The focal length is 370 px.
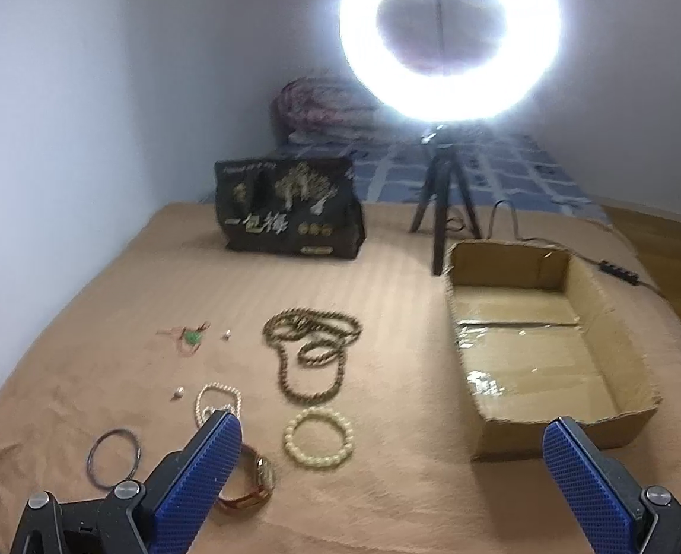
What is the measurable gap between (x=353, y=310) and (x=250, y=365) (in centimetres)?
14.0

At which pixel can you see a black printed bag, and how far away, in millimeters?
[289, 207], 537 millimeters

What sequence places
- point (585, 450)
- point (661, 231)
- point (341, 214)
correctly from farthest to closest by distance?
point (661, 231) → point (341, 214) → point (585, 450)

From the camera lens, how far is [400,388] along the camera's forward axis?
0.329 metres

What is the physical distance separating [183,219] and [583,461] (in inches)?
30.68

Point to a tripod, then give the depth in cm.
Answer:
(442,182), 47.4 cm

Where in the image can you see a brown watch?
(251, 482)

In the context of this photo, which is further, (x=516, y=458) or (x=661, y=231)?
(x=661, y=231)

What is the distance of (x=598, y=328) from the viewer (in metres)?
0.318

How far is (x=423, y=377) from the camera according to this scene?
1.105 ft

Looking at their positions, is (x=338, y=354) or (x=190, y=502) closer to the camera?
(x=190, y=502)

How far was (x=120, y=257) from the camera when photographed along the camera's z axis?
0.623m

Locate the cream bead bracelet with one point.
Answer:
(320,439)

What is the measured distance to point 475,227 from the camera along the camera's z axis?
53.9 centimetres

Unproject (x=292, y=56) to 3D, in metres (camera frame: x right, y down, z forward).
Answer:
(-0.222, -0.902, 1.292)

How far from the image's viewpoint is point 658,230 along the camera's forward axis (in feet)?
4.256

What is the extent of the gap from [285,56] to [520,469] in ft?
4.860

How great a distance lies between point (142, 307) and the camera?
478 millimetres

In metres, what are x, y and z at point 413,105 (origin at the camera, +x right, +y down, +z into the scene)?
(0.089, -0.227, 0.436)

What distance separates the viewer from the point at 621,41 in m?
1.049

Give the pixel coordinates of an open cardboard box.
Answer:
(540, 352)

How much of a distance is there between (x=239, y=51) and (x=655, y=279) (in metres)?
1.631
